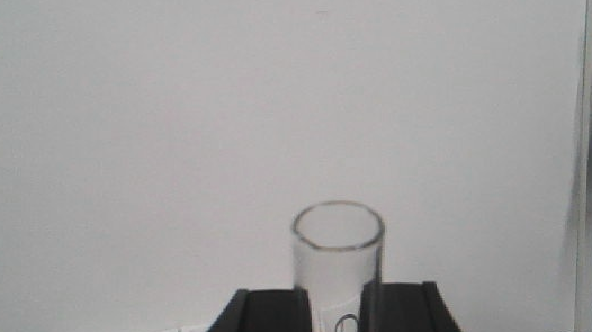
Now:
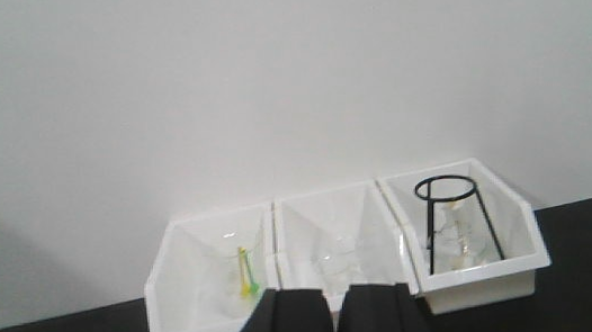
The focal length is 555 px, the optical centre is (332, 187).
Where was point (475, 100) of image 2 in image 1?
[398, 239]
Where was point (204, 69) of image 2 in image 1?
[122, 185]
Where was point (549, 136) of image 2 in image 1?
[468, 280]
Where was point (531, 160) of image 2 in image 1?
[450, 302]
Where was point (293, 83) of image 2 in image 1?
[216, 208]
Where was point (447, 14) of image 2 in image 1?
[375, 155]
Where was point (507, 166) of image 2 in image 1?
hidden
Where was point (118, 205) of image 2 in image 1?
[1, 325]
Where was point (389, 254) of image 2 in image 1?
out of view
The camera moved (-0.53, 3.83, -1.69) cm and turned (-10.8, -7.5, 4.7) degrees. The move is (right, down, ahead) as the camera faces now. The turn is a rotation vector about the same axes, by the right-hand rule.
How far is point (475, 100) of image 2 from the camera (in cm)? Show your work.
Match in image 1: (398, 239)
Lens distortion: small
With the camera's turn undone = (398, 239) rotated by (10.8, 7.5, -4.7) degrees = (473, 125)
Parallax in y = 125 − 100 = 25 px
Pixels from centre = 125 − 187 = -62 px
Depth = (focal length × move down − pixels from centre × move ahead) / parallax = (555 × 3.83 − (-62) × (-1.69)) / 25 = (2125.65 − 104.78) / 25 = 2020.87 / 25 = 80.8 cm
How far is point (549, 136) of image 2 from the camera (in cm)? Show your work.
Match in image 1: (468, 280)
Lens distortion: small
With the camera's turn undone = (468, 280) rotated by (10.8, 7.5, -4.7) degrees = (549, 161)
Parallax in y = 161 − 136 = 25 px
Pixels from centre = 161 − 187 = -26 px
Depth = (focal length × move down − pixels from centre × move ahead) / parallax = (555 × 3.83 − (-26) × (-1.69)) / 25 = (2125.65 − 43.94) / 25 = 2081.71 / 25 = 83.3 cm
